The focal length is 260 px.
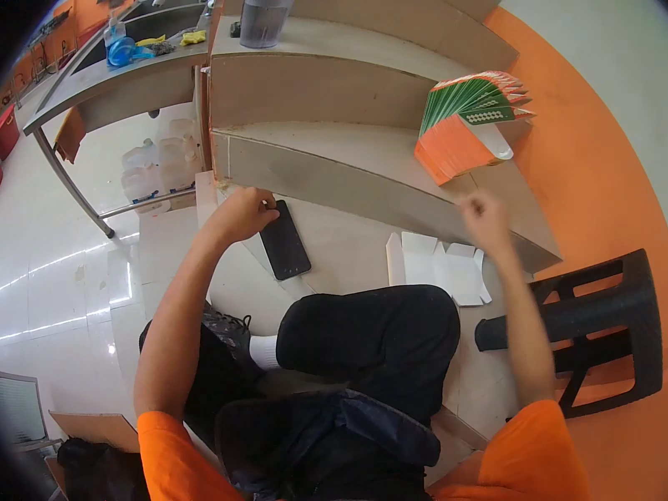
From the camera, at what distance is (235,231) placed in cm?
30.7

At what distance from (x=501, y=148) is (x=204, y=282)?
1.907ft

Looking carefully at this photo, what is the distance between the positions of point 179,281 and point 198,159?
87.4cm

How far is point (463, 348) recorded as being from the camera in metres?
0.541

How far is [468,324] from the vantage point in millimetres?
569

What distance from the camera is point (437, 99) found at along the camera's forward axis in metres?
0.401

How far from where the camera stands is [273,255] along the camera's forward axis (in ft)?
1.600

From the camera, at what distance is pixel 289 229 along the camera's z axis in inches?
20.11

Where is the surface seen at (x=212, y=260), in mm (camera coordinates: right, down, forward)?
(-144, 11, 281)

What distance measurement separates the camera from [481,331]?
566 mm

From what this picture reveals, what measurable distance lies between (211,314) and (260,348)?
132mm

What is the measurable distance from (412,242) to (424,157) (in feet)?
0.678

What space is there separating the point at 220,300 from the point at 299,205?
0.973 feet

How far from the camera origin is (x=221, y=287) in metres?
0.588

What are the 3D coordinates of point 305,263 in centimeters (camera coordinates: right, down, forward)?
(-5.5, 2.5, 48.8)

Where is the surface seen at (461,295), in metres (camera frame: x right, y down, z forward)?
(0.320, 0.113, 0.590)

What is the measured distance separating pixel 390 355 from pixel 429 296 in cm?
12.0

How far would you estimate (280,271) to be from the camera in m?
0.479
